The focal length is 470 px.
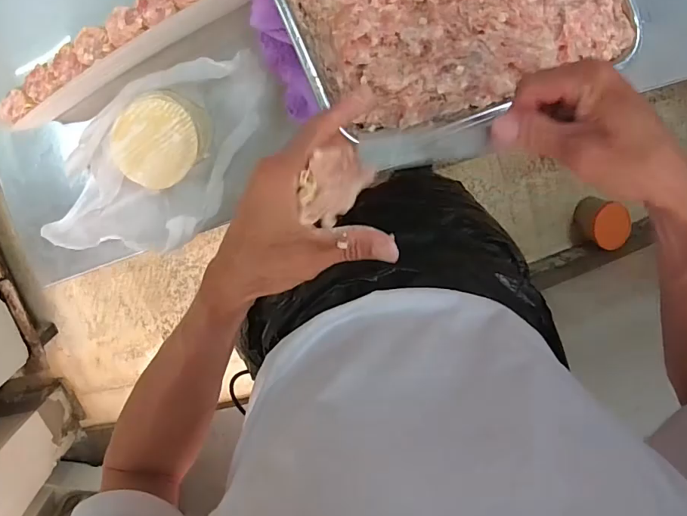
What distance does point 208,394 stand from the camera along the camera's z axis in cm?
35.4

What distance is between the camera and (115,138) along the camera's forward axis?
390 mm

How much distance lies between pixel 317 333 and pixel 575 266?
3.674 ft

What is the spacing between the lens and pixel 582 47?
35.6 centimetres

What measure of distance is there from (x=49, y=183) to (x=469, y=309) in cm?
47.3

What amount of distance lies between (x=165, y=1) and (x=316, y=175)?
0.226 m

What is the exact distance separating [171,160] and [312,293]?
0.588ft

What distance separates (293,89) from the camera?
0.430 meters

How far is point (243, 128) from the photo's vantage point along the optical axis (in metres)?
0.421

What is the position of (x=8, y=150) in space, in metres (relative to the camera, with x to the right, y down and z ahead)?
(-0.405, -0.128, 0.447)

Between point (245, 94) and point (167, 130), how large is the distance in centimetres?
8.6

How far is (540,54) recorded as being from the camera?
36.0 cm

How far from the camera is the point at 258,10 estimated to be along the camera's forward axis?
38.2cm

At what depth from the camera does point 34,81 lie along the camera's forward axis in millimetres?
348

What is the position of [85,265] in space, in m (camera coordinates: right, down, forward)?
(-0.306, 0.011, 0.492)

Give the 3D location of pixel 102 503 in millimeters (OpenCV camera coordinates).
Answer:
(-163, 175, 259)

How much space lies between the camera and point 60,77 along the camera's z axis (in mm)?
351

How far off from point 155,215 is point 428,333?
0.308 meters
